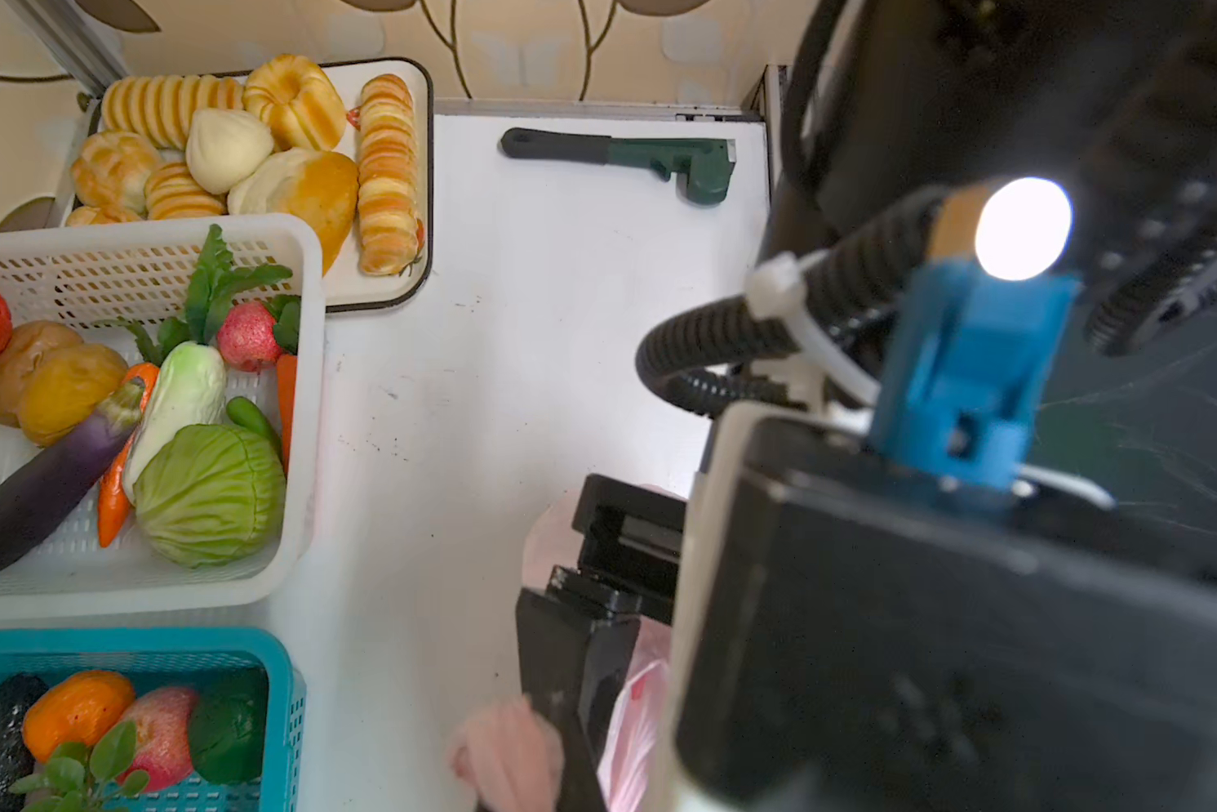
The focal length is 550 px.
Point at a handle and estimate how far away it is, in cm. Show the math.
Location: (536, 145)
Edge pixels: (500, 141), (609, 151)
Span in the image = sqrt((609 - 500)^2 + (151 - 141)^2) = 109 px
True span: about 10.6 cm
Depth = focal length * true span / span in the image = 550 * 10.6 / 109 = 53.5 cm
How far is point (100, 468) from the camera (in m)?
0.422
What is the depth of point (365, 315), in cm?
50.0
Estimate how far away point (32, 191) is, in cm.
55.2
